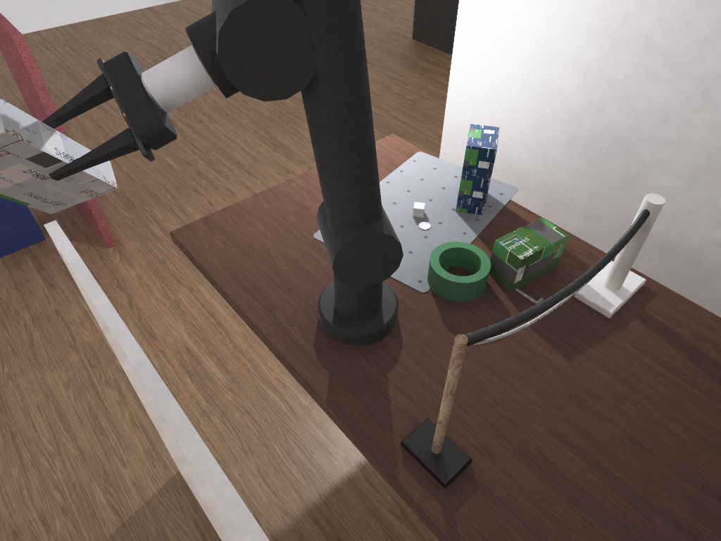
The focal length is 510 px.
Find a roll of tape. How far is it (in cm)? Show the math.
Position in the image: (462, 259)
Endpoints: (429, 264), (487, 279)
Apparent size = sqrt((487 - 429)**2 + (279 - 264)**2) = 60 px
Physical size ~ 10.5 cm
Distance from the camera = focal length * physical size / apparent size = 510 * 10.5 / 60 = 89.2 cm
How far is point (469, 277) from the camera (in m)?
0.88
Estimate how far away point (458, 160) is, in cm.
149.9
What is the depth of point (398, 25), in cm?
436.9
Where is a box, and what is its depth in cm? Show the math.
Position in the image: (477, 168)
Endpoints: (470, 213), (485, 125)
Apparent size = sqrt((485 - 470)**2 + (213 - 125)**2) = 89 px
Physical size ~ 18.0 cm
Distance from the camera = focal length * physical size / apparent size = 510 * 18.0 / 89 = 103.1 cm
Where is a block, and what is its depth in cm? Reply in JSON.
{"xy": [419, 209], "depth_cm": 106.2}
